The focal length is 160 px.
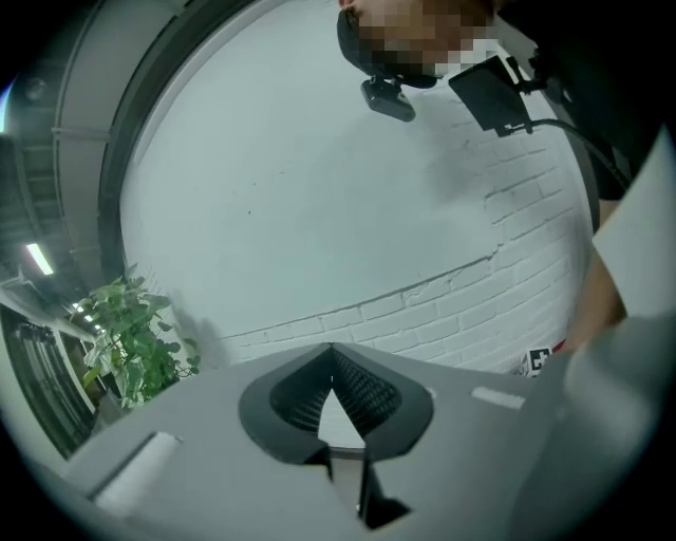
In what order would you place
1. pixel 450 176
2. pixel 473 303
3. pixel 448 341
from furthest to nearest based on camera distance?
pixel 448 341, pixel 473 303, pixel 450 176

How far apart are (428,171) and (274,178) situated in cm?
36.1

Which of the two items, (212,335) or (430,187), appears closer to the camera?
(430,187)

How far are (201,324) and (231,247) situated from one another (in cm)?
45.3

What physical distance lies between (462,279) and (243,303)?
62.1 cm

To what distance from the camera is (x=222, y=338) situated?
54.8 cm

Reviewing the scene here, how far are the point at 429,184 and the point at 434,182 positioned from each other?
0.013m

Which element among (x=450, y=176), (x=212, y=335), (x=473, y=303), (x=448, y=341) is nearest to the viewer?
(x=450, y=176)

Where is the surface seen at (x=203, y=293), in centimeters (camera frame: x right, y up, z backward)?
(-52.5, -9.3, -51.4)

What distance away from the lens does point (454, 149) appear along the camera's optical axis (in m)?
0.255

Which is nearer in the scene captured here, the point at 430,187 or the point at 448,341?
the point at 430,187

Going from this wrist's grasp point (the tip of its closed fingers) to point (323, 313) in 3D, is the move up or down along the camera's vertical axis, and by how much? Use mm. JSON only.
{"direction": "down", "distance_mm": 62}

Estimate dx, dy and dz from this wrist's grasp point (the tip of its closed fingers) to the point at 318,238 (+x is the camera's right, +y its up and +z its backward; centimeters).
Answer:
(-5.3, 12.7, -25.7)

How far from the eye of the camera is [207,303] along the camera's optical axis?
0.521 meters

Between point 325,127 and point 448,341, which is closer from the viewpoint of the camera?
point 325,127

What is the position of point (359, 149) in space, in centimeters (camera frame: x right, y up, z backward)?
(4.8, 26.4, -30.0)

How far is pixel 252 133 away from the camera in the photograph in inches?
13.24

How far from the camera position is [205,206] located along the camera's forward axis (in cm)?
42.5

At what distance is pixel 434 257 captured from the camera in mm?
320

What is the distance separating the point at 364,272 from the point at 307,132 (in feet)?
1.197

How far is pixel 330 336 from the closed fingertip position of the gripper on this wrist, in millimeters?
343

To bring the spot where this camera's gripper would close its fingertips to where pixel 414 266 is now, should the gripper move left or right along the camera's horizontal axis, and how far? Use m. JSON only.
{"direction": "right", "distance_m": 0.163}

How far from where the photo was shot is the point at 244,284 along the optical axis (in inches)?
17.74

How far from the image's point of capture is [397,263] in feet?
1.121

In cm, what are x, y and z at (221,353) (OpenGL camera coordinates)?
(-52.7, -38.2, -58.1)

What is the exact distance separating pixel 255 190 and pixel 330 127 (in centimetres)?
24.8

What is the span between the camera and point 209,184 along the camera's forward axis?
1.323ft
